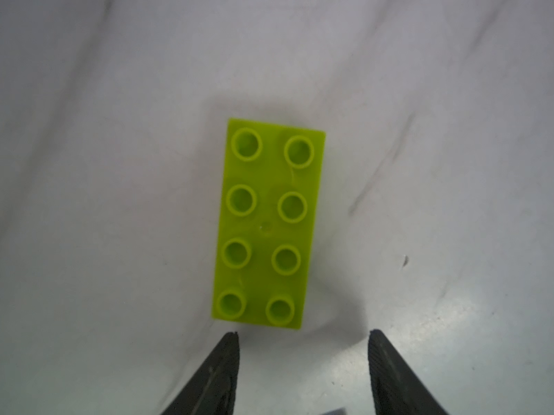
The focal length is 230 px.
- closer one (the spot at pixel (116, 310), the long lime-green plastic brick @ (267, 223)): the long lime-green plastic brick @ (267, 223)
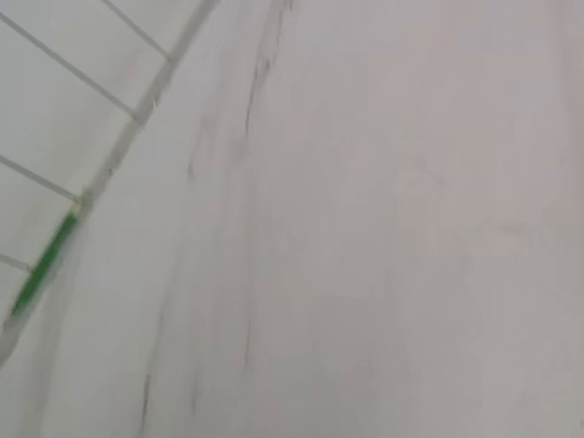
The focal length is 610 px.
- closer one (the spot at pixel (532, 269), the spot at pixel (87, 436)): the spot at pixel (532, 269)
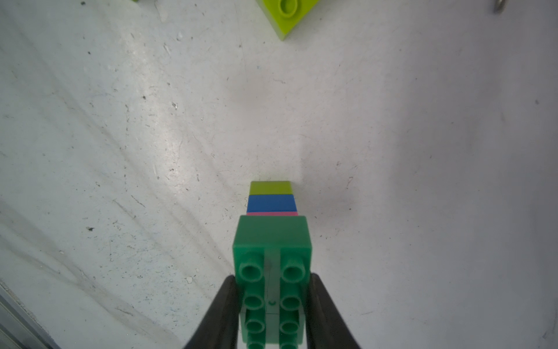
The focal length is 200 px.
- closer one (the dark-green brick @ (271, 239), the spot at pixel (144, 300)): the dark-green brick @ (271, 239)
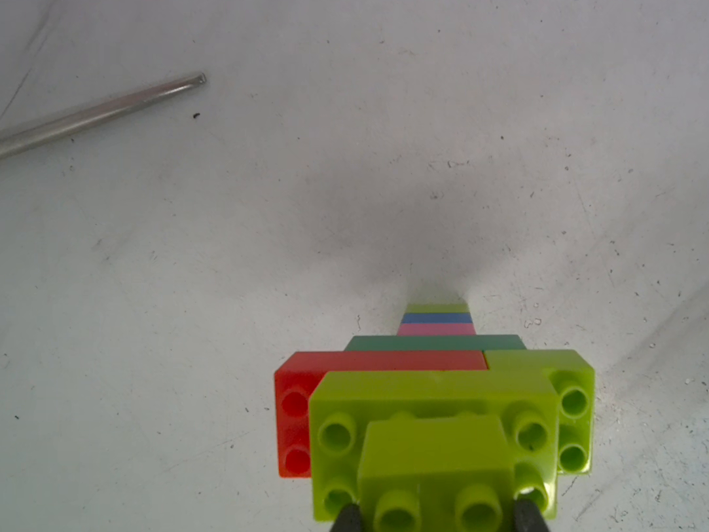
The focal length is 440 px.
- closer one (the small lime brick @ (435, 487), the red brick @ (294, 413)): the small lime brick
